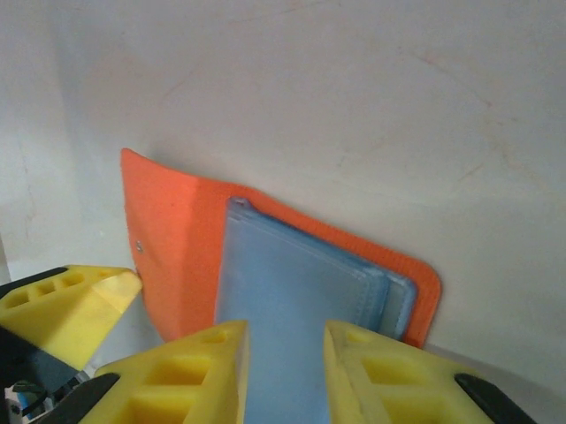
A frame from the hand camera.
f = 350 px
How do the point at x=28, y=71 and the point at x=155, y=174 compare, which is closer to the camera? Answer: point at x=155, y=174
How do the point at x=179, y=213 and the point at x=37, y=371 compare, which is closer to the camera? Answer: point at x=179, y=213
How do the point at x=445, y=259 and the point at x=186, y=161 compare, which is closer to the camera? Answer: point at x=445, y=259
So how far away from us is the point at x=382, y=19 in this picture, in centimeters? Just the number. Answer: 8.6
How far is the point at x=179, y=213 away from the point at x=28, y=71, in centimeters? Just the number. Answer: 22.6
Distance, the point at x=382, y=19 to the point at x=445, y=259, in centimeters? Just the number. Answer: 6.2
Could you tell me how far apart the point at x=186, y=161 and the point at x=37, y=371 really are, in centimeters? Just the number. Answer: 13.6
